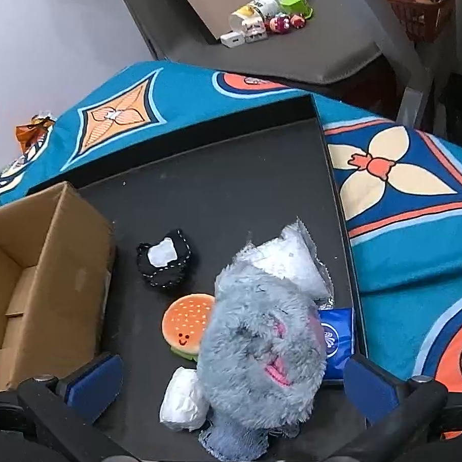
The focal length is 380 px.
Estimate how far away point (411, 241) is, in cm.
26.8
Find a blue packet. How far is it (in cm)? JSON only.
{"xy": [338, 321], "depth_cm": 23.5}
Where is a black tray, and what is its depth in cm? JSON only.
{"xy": [231, 179], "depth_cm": 36.4}
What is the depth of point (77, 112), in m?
0.611
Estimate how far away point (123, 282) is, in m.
0.343
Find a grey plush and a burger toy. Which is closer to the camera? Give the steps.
Grey plush: at (261, 319), depth ≈ 19.0 cm
Burger toy: at (185, 319), depth ≈ 26.5 cm
Depths: 19.0 < 26.5
Answer: grey plush
